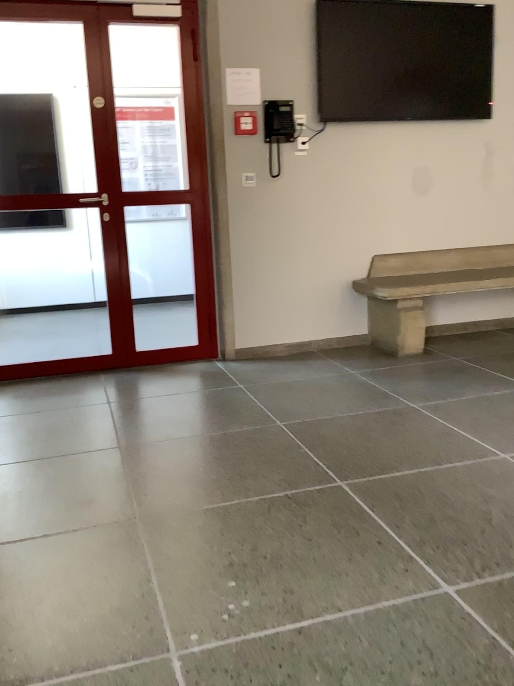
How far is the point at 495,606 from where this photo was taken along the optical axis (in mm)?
1615

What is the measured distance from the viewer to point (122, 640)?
1.55 metres

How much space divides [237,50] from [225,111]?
37cm

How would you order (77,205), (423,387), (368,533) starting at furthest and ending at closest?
(77,205) → (423,387) → (368,533)

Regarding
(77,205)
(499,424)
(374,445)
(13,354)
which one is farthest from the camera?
(13,354)

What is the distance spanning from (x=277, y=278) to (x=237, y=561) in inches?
104

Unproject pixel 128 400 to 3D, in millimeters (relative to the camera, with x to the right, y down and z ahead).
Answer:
(-678, 301, 3424)

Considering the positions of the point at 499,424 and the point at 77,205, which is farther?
the point at 77,205

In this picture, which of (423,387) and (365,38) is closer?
(423,387)

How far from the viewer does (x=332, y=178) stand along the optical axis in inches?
167

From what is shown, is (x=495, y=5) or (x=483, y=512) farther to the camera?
(x=495, y=5)

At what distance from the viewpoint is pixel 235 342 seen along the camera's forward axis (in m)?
4.24

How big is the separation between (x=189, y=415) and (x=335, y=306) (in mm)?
1663

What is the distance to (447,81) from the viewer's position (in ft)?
14.0

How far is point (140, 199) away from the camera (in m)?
4.09

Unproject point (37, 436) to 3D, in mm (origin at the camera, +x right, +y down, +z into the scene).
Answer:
(-992, 423, 2934)

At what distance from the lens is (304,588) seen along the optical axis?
1724 millimetres

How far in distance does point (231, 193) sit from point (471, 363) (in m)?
1.80

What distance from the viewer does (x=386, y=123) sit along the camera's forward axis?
425 cm

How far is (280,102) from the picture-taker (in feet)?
13.3

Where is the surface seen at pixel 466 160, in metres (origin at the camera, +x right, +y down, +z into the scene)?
(1.46, -1.28, 4.48)

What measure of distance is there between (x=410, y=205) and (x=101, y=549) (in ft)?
10.9

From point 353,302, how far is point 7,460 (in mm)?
2594
